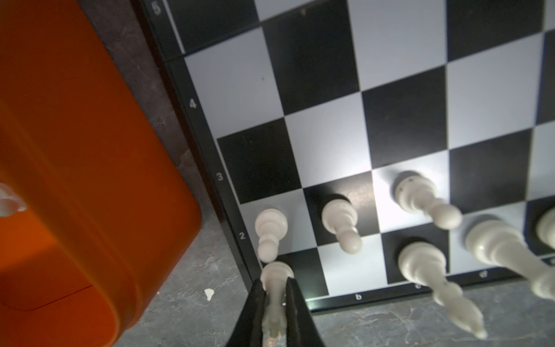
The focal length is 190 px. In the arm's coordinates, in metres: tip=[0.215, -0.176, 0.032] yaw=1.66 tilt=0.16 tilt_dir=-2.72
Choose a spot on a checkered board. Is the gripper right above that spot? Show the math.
Checkered board: at (402, 120)
Spot straight below the gripper: (273, 289)
Error right in the image ≈ 0.052 m
Error up in the image ≈ 0.074 m
Image right, in the arm's axes = (cos(yaw), sin(yaw)) = (cos(1.66), sin(1.66)) = (-0.089, 0.996)
Image up, in the arm's axes = (-sin(yaw), cos(yaw)) = (-0.996, -0.089)
Move = error right · image right + error up · image up = 0.052 · (-0.089, 0.996) + 0.074 · (-0.996, -0.089) = (-0.078, 0.045) m
Target = tip + move = (0.215, -0.176) + (-0.078, 0.045) = (0.137, -0.131) m
Length of the move = √((-0.078)² + 0.045²) = 0.090 m
Lined up (within 0.02 m)? 0.090 ≥ 0.02, so no
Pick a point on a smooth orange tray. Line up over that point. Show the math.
Smooth orange tray: at (75, 150)
Spot straight below the gripper: (273, 289)
Error right in the image ≈ -0.064 m
Error up in the image ≈ 0.065 m
Image right, in the arm's axes = (cos(yaw), sin(yaw)) = (cos(1.66), sin(1.66)) = (-0.089, 0.996)
Image up, in the arm's axes = (-sin(yaw), cos(yaw)) = (-0.996, -0.089)
Move = error right · image right + error up · image up = -0.064 · (-0.089, 0.996) + 0.065 · (-0.996, -0.089) = (-0.059, -0.070) m
Target = tip + move = (0.215, -0.176) + (-0.059, -0.070) = (0.156, -0.246) m
Length of the move = √((-0.059)² + (-0.070)²) = 0.092 m
Lined up before moving (within 0.02 m)? 0.092 ≥ 0.02, so no
